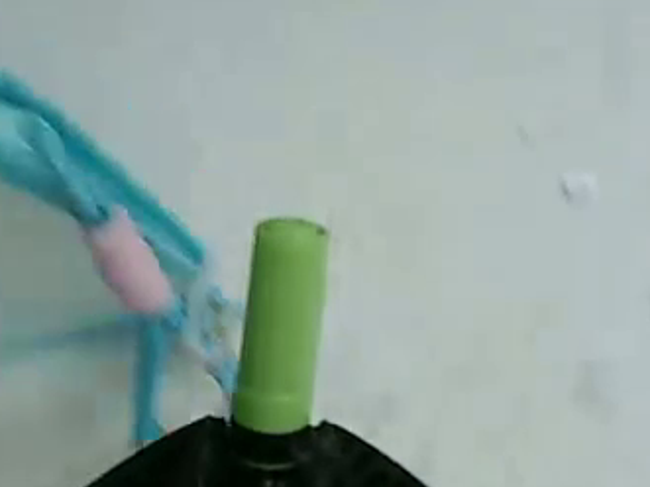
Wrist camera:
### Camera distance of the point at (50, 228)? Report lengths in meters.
0.412 meters

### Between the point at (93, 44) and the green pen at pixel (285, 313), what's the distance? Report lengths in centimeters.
39.1 centimeters

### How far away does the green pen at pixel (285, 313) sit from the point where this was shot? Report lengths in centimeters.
12.3 centimeters

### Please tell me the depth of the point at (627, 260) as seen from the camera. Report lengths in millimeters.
367 millimeters

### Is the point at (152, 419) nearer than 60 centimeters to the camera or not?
Yes

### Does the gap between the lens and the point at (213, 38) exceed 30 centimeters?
Yes

